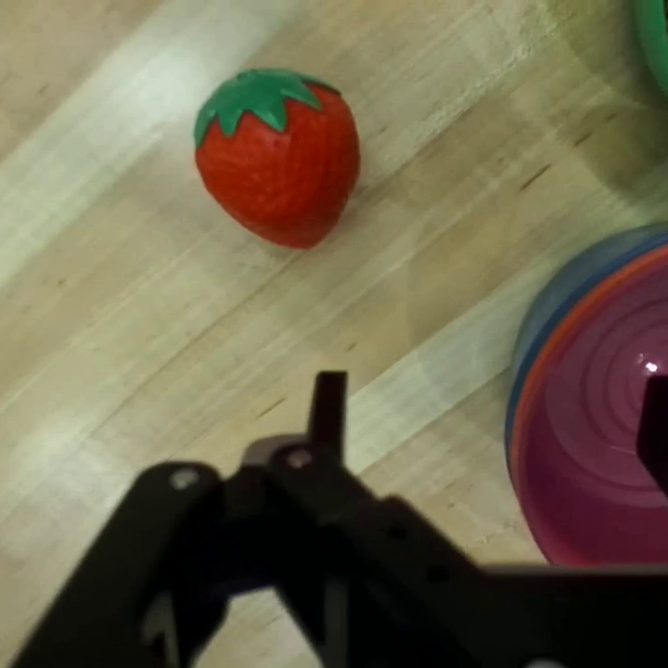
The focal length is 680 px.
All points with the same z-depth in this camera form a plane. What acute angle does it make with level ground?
approx. 21°
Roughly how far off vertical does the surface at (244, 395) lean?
approx. 90°
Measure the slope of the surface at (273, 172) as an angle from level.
approx. 6°
